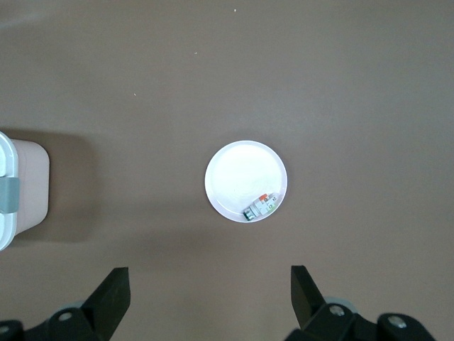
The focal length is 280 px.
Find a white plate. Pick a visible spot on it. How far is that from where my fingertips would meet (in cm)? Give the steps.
Where the fingertips would meet: pixel (210, 271), depth ~ 16.4 cm
White plate: pixel (246, 170), depth ~ 62.8 cm
Forward = object depth - fingertip depth = 62.8 - 16.4 = 46.4 cm
Right of the fingertips ~ 5.2 cm
Down from the fingertips ~ -6.3 cm
Distance = sqrt(forward**2 + right**2 + down**2) = sqrt(46.4**2 + 5.2**2 + (-6.3)**2) = 47.1 cm
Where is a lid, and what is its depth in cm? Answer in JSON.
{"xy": [8, 154], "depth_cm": 48.7}
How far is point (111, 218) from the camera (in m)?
0.647
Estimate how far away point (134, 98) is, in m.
0.629
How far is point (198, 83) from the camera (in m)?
0.623
